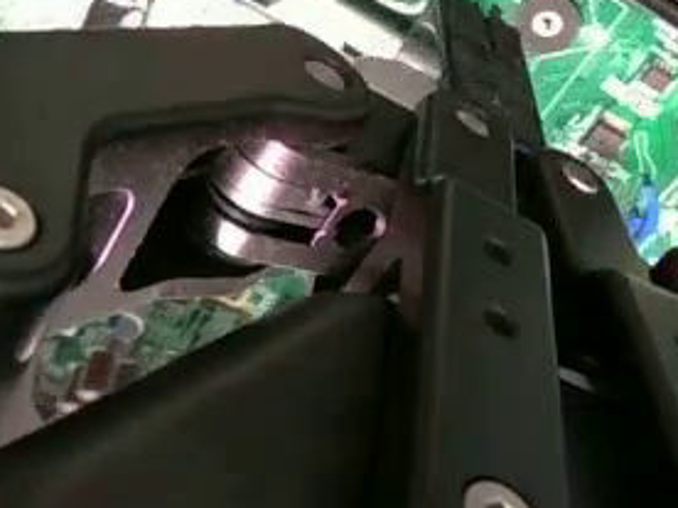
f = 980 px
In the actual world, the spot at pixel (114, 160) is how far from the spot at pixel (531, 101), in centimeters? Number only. 7.4
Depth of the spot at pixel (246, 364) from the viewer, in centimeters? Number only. 8.0
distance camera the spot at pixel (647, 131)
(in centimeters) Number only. 18.4
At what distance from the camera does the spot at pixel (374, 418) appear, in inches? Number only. 3.2
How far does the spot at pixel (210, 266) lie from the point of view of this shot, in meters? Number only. 0.117
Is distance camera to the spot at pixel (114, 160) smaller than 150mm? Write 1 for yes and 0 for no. 1
